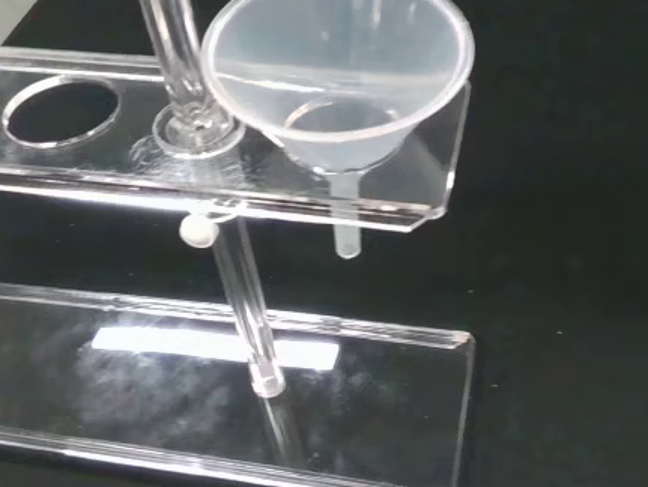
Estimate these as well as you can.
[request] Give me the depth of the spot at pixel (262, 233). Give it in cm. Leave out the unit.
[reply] 55.6
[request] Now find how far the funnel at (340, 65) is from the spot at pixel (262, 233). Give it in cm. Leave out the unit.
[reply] 23.3
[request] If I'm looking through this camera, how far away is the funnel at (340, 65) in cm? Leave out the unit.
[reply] 33.5
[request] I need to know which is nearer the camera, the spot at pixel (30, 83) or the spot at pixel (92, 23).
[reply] spot at pixel (30, 83)
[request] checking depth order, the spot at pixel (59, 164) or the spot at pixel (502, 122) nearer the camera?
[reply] spot at pixel (59, 164)
